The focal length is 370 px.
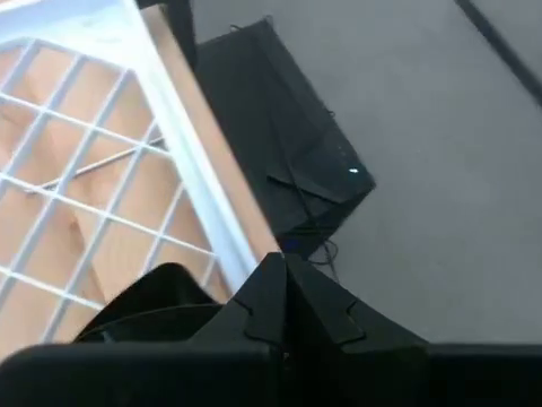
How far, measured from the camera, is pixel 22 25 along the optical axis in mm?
173

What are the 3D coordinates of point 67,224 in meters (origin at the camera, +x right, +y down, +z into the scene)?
(-0.169, 0.017, 0.291)

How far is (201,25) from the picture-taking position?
144.7 cm

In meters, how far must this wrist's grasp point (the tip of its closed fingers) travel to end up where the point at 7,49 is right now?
0.178

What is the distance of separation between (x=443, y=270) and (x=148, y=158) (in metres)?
1.133

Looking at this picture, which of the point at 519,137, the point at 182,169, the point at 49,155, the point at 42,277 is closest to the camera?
the point at 182,169

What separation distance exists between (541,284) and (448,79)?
2.576 feet

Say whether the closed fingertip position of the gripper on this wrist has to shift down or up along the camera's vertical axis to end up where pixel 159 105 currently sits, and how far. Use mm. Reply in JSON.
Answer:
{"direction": "up", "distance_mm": 65}

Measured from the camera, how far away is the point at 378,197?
126.0cm

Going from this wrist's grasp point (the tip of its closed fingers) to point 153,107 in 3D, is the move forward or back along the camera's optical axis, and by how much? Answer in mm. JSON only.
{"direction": "forward", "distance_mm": 60}

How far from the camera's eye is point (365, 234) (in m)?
1.215

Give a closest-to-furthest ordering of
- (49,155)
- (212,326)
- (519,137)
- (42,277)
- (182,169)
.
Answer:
(212,326)
(182,169)
(42,277)
(49,155)
(519,137)

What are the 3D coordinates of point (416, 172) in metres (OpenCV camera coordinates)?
(0.501, -0.108, 1.299)

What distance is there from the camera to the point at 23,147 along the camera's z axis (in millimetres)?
159

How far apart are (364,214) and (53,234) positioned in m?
1.067

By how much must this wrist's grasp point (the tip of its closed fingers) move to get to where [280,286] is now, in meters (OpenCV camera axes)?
(-0.001, -0.001, -0.028)

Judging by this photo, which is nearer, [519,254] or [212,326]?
[212,326]

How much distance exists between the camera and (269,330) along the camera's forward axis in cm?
6.2

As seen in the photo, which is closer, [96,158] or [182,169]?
[182,169]

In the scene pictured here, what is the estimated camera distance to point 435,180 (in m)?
1.296

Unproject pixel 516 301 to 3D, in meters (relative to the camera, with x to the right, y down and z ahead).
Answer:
(0.771, 0.308, 1.189)

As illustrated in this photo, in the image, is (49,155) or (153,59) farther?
(49,155)

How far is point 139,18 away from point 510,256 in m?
1.381

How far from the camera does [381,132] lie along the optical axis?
1.338 m

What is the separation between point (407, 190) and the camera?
1.275m

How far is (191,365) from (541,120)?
1.735 m

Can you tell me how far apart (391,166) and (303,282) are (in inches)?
50.77
